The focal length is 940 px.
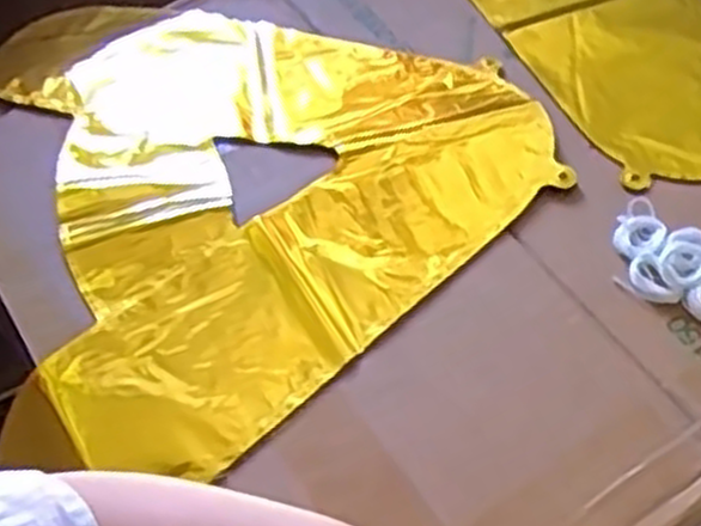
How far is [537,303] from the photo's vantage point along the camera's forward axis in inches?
19.47

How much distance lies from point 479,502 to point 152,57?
1.206ft

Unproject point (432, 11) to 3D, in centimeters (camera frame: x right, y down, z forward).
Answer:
(5.6, -17.4, 64.5)

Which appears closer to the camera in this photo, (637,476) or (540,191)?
(637,476)

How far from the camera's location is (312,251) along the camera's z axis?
0.519m

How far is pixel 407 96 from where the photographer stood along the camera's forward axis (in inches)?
23.38

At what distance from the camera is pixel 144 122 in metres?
0.599

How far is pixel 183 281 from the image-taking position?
1.688ft

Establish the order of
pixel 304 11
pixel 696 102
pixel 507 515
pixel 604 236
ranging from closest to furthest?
1. pixel 507 515
2. pixel 604 236
3. pixel 696 102
4. pixel 304 11

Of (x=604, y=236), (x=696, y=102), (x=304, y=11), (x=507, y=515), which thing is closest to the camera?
(x=507, y=515)

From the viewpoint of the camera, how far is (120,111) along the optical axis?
607 millimetres

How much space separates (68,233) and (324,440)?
0.199 metres

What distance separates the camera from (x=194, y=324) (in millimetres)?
500

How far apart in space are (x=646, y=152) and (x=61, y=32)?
403mm

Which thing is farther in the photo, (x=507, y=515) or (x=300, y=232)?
(x=300, y=232)

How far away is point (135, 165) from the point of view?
1.874ft

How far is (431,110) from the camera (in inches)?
22.90

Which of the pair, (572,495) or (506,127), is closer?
(572,495)

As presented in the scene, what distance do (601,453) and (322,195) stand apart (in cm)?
21.3

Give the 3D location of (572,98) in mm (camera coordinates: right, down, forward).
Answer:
(140, -104, 587)

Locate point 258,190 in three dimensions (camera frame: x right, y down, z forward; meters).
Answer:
(-0.053, -0.042, 0.556)

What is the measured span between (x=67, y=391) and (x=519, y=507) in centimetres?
23.4

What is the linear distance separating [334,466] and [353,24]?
35.2cm
